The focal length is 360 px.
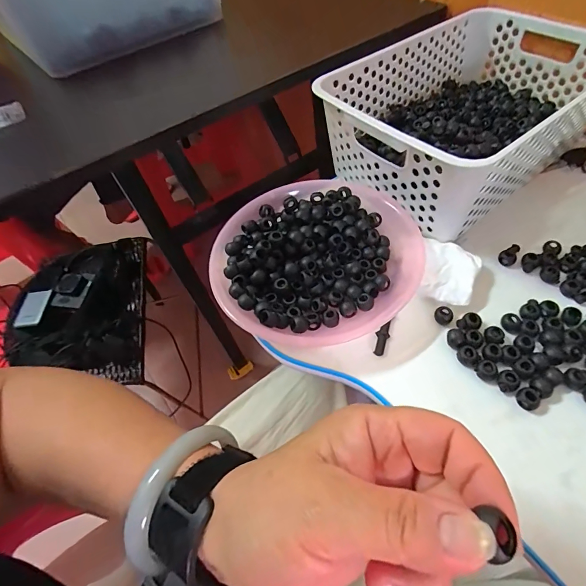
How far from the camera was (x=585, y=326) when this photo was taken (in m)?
0.27

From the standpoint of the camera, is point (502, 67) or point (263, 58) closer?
point (502, 67)

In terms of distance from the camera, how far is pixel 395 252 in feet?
1.11

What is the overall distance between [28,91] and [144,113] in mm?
208

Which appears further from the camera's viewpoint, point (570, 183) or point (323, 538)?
point (570, 183)

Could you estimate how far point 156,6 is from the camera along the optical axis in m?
0.40

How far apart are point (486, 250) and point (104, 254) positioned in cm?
76.0

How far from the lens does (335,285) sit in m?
0.33

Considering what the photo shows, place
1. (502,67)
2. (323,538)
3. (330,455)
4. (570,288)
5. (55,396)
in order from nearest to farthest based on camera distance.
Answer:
(323,538) → (330,455) → (55,396) → (570,288) → (502,67)

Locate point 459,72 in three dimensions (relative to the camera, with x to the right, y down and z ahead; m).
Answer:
(0.228, -0.301, 0.448)

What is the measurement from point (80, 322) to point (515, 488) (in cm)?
71.1

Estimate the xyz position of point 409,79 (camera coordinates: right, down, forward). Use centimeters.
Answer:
(14.3, -26.1, 40.7)

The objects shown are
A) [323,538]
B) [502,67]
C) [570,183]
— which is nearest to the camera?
[323,538]

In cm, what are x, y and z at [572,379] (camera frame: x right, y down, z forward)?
(20.9, 6.4, 25.5)

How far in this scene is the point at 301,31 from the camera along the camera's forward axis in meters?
0.65

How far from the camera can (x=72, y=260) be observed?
0.82m

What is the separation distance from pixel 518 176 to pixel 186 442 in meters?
0.36

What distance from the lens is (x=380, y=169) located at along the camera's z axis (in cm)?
33.1

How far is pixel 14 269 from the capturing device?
120.6cm

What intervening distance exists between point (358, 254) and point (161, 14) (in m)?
0.38

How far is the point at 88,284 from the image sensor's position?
2.419ft

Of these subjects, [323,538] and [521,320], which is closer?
[323,538]

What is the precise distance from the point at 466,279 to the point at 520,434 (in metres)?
0.12
